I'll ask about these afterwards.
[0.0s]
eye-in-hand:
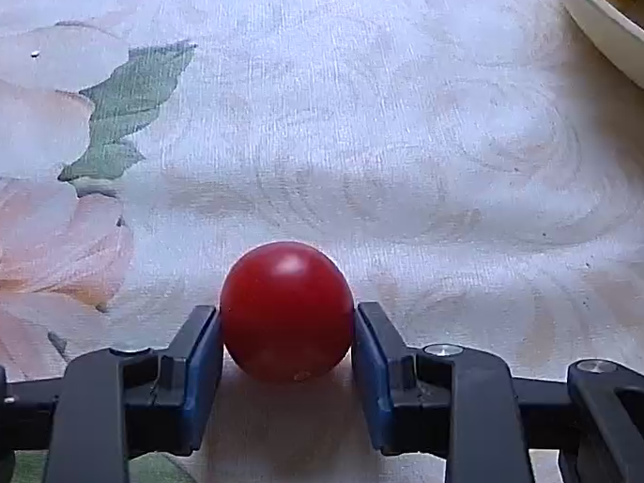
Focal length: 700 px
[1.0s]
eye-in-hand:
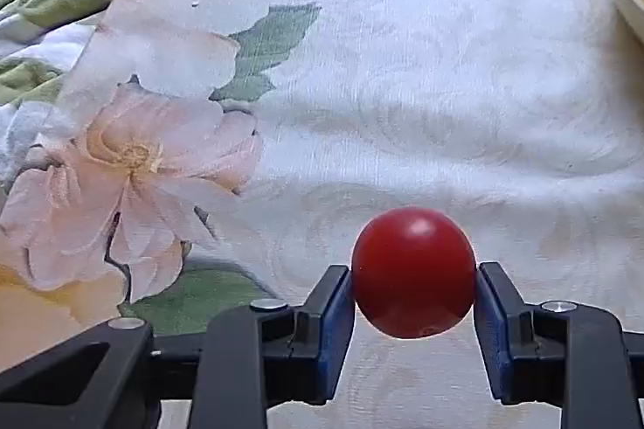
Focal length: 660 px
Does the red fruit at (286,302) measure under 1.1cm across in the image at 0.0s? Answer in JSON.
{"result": false}

